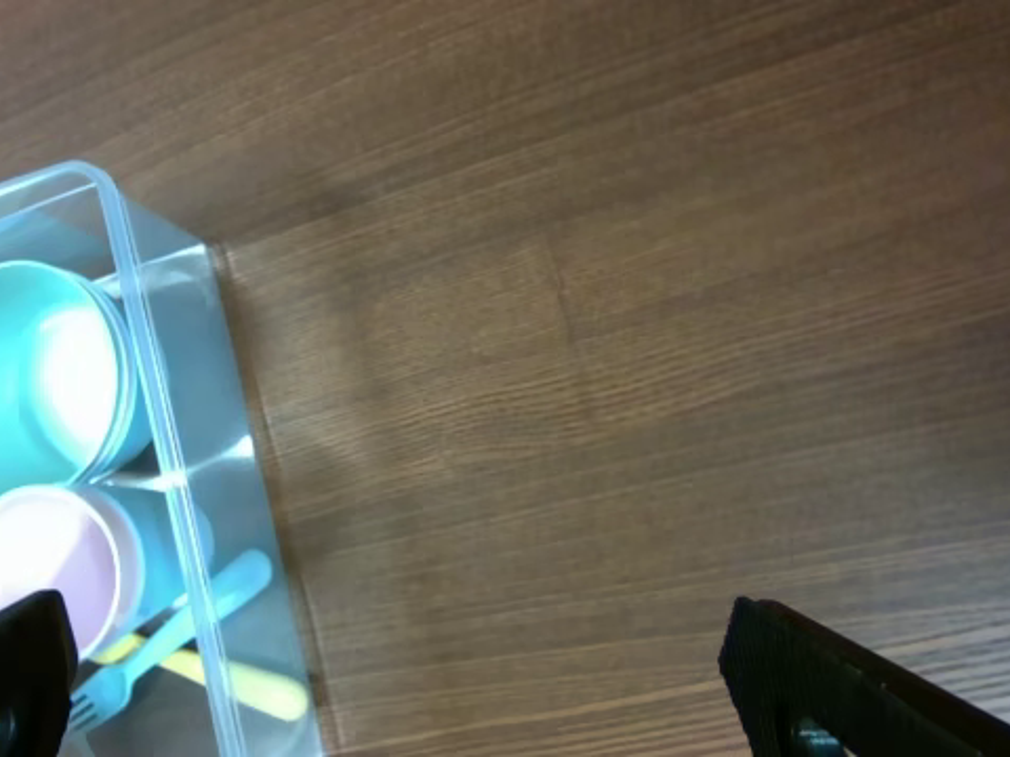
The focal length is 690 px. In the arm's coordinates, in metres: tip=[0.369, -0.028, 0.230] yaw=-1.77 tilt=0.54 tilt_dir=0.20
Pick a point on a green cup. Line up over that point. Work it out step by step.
Green cup: at (28, 375)
Going straight down, the gripper lands at: (533, 478)
Offset right in the picture: about -0.277 m
Offset up in the picture: about 0.052 m
Picture right, in the arm's axes = (cos(yaw), sin(yaw)) = (cos(-1.77), sin(-1.77)) = (-0.198, -0.980)
Picture up, in the arm's axes = (-sin(yaw), cos(yaw)) = (0.980, -0.198)
Move = offset right * picture right + offset up * picture up = -0.277 * (-0.198, -0.980) + 0.052 * (0.980, -0.198) = (0.106, 0.261) m
New position = tip + move = (0.369, -0.028) + (0.106, 0.261) = (0.475, 0.233) m
Distance to move = sqrt(0.106^2 + 0.261^2) = 0.282 m
Lined up before moving (within 0.02 m)? 0.282 >= 0.02, so no
